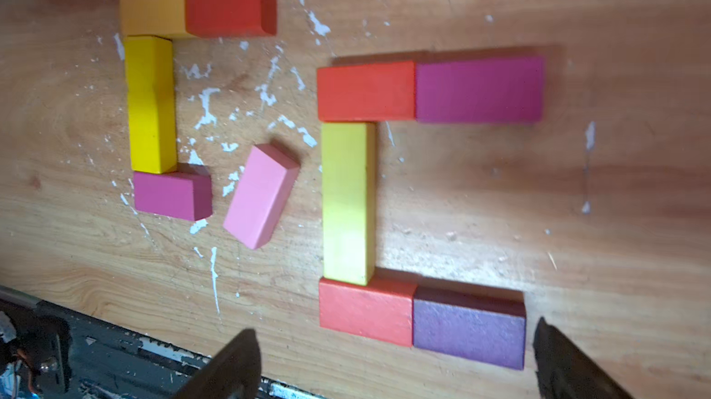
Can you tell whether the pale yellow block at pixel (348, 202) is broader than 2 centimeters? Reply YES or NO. YES
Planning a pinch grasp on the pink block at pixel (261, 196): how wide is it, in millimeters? Just about 34 millimeters.
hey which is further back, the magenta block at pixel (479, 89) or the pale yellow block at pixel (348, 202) The more distant is the pale yellow block.
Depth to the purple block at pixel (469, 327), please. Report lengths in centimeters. Roughly 16.5 centimeters from the viewpoint.
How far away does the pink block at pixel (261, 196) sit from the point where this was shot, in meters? 0.200 meters, roughly.
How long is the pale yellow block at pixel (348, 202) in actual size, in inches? It's about 3.5 inches long.
